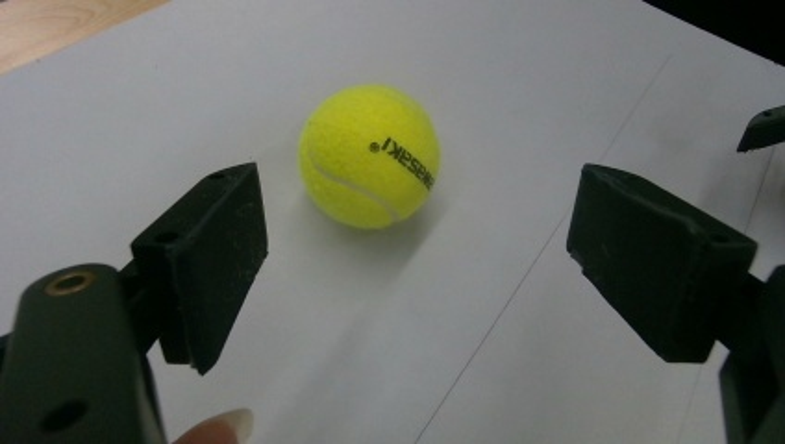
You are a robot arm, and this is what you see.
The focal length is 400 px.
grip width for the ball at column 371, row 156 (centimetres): 6.2
